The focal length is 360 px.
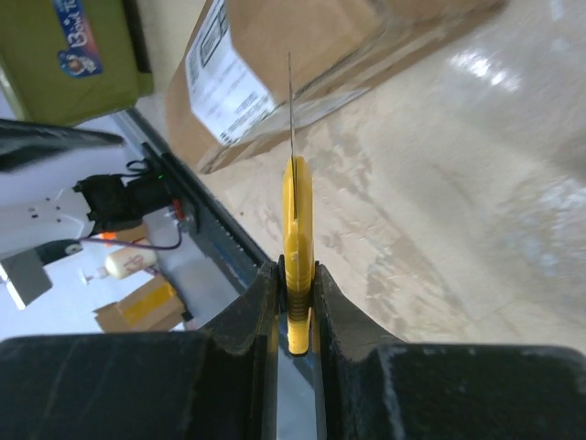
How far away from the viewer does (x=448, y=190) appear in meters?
0.207

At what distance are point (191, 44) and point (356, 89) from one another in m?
0.100

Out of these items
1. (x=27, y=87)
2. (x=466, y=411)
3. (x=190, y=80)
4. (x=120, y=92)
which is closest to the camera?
(x=466, y=411)

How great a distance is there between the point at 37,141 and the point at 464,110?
0.640ft

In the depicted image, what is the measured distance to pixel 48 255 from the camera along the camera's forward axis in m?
2.746

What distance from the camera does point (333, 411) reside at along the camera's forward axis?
2.50 inches

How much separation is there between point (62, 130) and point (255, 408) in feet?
0.472

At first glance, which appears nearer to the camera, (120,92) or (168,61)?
(168,61)

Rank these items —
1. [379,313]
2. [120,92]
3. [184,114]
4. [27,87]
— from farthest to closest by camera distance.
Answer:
[120,92] > [27,87] > [379,313] > [184,114]

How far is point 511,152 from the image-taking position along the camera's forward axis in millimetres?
170

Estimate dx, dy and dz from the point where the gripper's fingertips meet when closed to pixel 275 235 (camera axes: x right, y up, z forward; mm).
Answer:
(-27, 7, 257)

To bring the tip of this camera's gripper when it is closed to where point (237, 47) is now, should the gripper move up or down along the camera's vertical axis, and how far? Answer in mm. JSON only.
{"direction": "up", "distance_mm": 99}

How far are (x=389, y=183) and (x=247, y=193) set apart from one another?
214mm

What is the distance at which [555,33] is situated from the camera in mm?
139

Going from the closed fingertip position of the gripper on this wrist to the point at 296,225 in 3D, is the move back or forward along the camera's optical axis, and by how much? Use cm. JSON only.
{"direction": "back", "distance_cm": 4.4}

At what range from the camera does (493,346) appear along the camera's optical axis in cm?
3.4

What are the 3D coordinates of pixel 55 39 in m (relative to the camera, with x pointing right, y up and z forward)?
(-0.267, 0.202, 0.388)

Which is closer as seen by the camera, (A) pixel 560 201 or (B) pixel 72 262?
(A) pixel 560 201

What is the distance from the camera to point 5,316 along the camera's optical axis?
2.412 metres

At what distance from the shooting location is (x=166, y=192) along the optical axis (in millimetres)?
608

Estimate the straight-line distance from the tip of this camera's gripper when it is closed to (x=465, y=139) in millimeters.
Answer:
113

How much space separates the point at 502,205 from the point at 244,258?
14.36 inches

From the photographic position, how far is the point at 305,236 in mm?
107

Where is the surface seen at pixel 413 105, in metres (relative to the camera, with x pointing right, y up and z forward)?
(0.064, 0.067, 0.201)

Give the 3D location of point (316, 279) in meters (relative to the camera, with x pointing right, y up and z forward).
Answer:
(0.005, -0.018, 0.121)

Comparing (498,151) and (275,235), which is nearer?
(498,151)

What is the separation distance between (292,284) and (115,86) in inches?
18.27
